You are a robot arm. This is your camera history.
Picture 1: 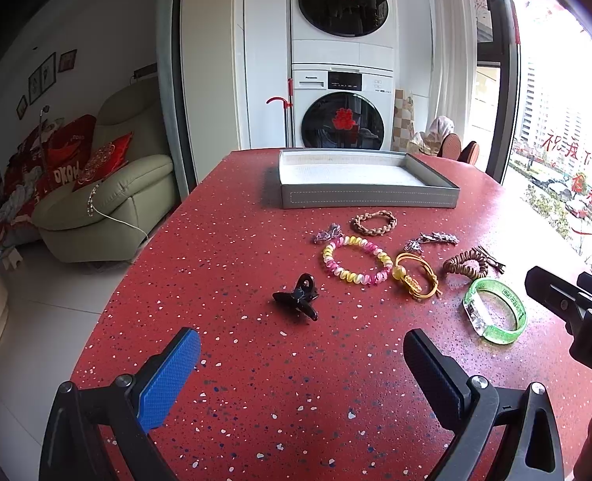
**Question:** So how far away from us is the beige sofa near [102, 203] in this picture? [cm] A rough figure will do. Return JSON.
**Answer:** {"answer_cm": 77}

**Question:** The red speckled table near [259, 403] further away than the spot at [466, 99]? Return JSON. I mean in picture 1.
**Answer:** {"answer": false}

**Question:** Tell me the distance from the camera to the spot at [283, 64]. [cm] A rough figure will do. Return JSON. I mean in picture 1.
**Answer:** {"answer_cm": 112}

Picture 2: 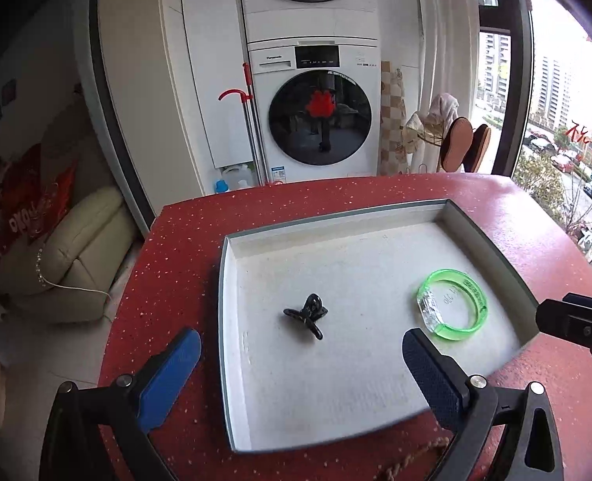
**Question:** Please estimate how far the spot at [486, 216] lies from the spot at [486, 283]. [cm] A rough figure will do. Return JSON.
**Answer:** {"answer_cm": 16}

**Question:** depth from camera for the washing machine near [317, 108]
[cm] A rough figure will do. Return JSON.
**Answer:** {"answer_cm": 101}

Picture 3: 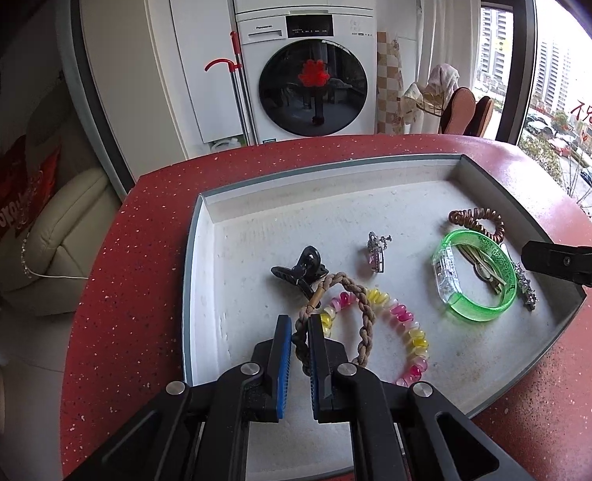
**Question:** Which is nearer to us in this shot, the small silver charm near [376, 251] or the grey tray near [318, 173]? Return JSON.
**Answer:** {"answer": "small silver charm"}

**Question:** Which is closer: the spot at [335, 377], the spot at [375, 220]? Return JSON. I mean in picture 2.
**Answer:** {"answer": "spot at [335, 377]"}

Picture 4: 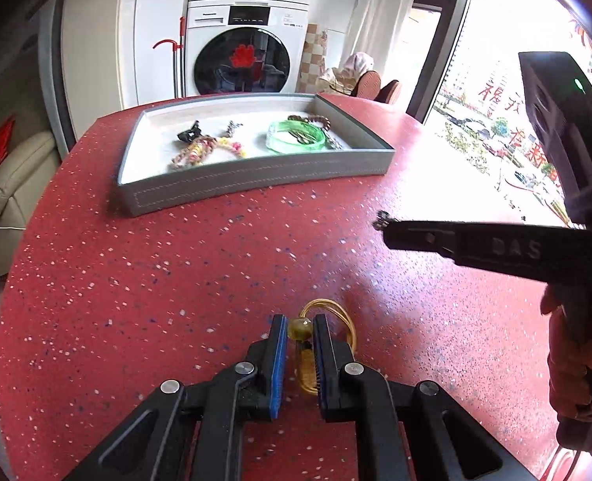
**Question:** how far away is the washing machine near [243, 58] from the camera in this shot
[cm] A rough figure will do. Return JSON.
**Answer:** {"answer_cm": 95}

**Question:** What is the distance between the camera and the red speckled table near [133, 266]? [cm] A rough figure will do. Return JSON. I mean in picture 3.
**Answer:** {"answer_cm": 20}

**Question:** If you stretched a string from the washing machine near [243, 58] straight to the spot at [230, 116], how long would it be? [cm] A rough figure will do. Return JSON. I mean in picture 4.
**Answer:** {"answer_cm": 96}

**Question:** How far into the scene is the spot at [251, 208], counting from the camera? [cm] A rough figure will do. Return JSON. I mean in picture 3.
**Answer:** {"answer_cm": 22}

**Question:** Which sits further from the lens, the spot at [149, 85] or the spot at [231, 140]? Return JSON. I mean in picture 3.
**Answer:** {"answer": "spot at [231, 140]"}

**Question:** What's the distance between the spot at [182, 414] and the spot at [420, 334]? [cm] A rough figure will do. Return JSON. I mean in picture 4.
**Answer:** {"answer_cm": 16}

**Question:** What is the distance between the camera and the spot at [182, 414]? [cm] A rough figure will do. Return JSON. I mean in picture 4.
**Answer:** {"answer_cm": 5}

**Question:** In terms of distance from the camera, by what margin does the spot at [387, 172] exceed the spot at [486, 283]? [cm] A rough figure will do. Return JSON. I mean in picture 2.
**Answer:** {"answer_cm": 113}

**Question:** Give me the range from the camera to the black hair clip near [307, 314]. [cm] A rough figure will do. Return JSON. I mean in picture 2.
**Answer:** {"answer_cm": 20}

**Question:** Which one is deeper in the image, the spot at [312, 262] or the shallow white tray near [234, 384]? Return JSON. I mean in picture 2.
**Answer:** {"answer": "spot at [312, 262]"}

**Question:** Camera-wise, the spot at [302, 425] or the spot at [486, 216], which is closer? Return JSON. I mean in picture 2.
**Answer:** {"answer": "spot at [302, 425]"}

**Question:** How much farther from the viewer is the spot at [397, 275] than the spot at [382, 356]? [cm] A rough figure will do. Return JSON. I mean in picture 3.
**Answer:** {"answer_cm": 4}

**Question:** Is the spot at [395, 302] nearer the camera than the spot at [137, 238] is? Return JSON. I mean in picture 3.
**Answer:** {"answer": true}

